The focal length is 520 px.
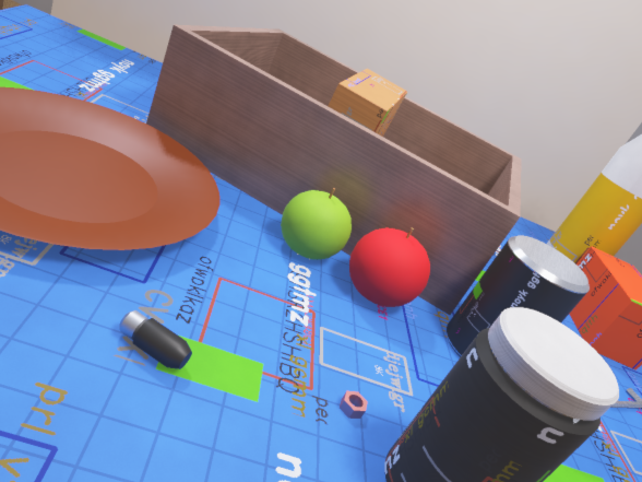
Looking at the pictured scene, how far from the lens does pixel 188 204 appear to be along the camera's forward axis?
46.3cm

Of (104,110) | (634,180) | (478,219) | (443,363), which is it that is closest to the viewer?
(443,363)

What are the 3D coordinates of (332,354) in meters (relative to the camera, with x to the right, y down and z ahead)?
(0.009, 0.086, 0.397)

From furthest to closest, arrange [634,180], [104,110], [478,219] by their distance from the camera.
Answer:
[634,180] > [104,110] > [478,219]

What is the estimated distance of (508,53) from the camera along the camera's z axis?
0.90 m

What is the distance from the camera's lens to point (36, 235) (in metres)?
0.34

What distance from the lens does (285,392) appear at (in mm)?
344

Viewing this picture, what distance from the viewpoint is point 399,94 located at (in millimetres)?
632

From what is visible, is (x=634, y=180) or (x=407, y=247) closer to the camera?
(x=407, y=247)

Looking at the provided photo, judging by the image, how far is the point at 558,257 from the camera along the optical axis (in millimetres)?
453

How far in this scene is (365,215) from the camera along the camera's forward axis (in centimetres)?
51.9

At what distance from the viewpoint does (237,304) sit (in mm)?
399

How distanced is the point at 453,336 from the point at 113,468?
1.019ft

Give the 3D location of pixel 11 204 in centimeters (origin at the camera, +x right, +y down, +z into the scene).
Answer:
(-22.3, -2.6, 37.4)

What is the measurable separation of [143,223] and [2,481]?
225 mm

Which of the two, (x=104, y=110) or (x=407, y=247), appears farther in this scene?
(x=104, y=110)

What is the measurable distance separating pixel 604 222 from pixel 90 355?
24.29 inches

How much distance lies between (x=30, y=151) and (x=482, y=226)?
0.40m

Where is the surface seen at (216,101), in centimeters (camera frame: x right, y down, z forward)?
(-10.6, -14.2, 53.1)

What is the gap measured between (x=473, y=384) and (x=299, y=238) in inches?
9.23

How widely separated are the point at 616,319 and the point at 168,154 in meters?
0.50

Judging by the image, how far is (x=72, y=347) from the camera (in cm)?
30.3
